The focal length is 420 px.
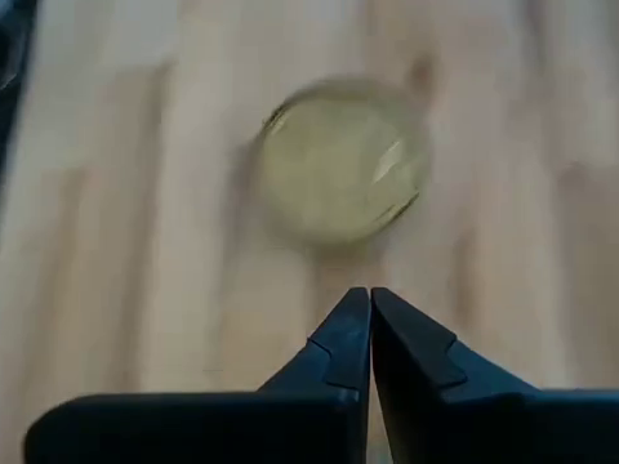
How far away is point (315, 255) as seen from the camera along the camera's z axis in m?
0.225

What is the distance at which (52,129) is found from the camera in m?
0.263

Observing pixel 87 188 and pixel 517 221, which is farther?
pixel 87 188

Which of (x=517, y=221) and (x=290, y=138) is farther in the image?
(x=290, y=138)

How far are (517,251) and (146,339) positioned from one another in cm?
20.1

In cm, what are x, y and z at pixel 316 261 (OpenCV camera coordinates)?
(0.4, 1.6, 22.5)

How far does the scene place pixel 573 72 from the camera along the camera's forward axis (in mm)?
235

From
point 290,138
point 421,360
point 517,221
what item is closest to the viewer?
point 421,360

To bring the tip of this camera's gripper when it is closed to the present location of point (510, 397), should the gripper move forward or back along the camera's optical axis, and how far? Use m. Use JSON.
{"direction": "back", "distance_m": 0.070}

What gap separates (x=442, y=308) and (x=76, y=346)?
7.64 inches

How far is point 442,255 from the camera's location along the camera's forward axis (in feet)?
0.714

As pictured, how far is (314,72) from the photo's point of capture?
253 millimetres

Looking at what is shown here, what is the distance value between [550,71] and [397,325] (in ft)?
0.754

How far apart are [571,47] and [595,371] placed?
18.5 centimetres

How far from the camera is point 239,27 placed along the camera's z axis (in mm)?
267

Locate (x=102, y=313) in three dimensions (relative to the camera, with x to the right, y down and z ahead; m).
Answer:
(-0.111, 0.044, 0.231)

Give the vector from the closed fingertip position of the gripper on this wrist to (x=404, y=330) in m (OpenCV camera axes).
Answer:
(0.001, -0.001, -0.031)

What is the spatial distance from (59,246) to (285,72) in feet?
0.540

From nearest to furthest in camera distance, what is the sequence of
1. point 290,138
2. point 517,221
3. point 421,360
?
point 421,360, point 517,221, point 290,138

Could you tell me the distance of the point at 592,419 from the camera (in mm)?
33

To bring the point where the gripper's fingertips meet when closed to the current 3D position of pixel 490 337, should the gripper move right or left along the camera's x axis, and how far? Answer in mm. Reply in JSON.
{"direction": "right", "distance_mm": 74}

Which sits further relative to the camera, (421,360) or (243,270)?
(243,270)

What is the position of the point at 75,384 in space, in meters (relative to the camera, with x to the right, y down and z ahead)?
(-0.121, 0.080, 0.223)

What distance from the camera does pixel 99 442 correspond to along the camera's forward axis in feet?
0.120

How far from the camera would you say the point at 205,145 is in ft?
0.818

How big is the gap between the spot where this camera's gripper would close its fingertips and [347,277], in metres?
0.113
